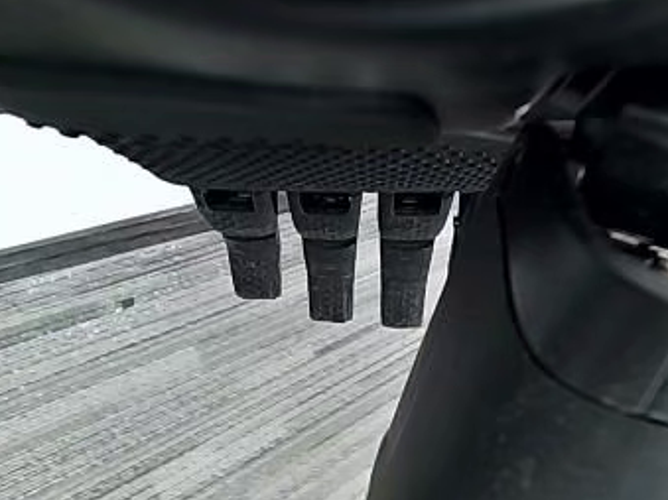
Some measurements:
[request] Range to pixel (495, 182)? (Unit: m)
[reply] approximately 0.062 m
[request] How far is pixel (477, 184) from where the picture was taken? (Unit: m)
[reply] approximately 0.089 m
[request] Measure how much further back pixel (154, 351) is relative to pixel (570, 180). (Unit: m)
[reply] approximately 0.575 m
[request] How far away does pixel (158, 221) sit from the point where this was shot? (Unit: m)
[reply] approximately 0.662 m
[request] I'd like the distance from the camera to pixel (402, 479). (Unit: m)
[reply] approximately 0.068 m
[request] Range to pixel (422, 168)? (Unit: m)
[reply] approximately 0.082 m
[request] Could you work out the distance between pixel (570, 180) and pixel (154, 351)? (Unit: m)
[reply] approximately 0.621 m
